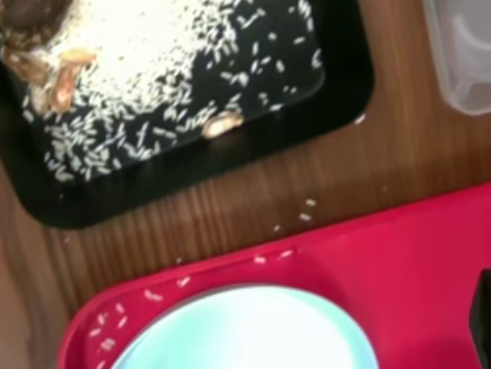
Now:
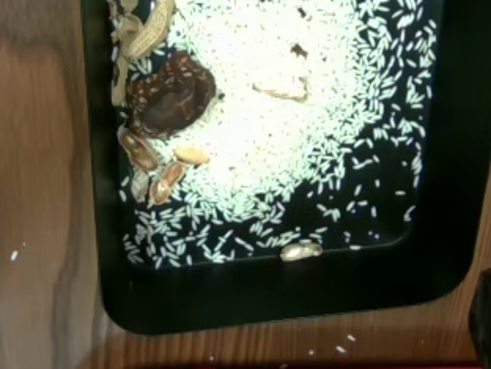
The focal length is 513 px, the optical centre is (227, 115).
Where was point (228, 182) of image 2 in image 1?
[124, 73]
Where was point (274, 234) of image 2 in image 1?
[190, 114]
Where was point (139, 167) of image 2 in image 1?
[33, 83]
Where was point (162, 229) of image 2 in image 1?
[79, 139]
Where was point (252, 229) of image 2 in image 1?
[166, 115]
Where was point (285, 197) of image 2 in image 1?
[186, 74]
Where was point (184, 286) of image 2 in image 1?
[120, 189]
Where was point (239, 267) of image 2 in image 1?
[168, 157]
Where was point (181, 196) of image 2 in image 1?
[85, 100]
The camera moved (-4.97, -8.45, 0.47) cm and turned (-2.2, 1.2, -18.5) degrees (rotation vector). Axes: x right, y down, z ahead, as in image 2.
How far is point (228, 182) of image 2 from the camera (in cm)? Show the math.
Same point in image 1: (124, 73)
Lens distortion: small
Corrected for the turn = (124, 73) rotated by (2.2, -1.2, 18.5) degrees = (134, 21)
Disparity in y = 21 - 182 = -161 px
Pixels from centre = 21 - 115 = -94 px
Depth = (focal length * move down - pixels from centre * move ahead) / disparity = (513 * (-8.45) - (-94) * 0.47) / (-161) = (-4334.85 - (-44.18)) / (-161) = -4290.67 / (-161) = 26.7 cm
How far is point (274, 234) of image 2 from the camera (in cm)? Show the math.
Same point in image 1: (190, 114)
Lens distortion: small
Corrected for the turn = (190, 114) rotated by (2.2, -1.2, 18.5) degrees = (185, 81)
Disparity in y = 81 - 234 = -153 px
Pixels from centre = 81 - 115 = -34 px
Depth = (focal length * move down - pixels from centre * move ahead) / disparity = (513 * (-8.45) - (-34) * 0.47) / (-153) = (-4334.85 - (-15.98)) / (-153) = -4318.87 / (-153) = 28.2 cm
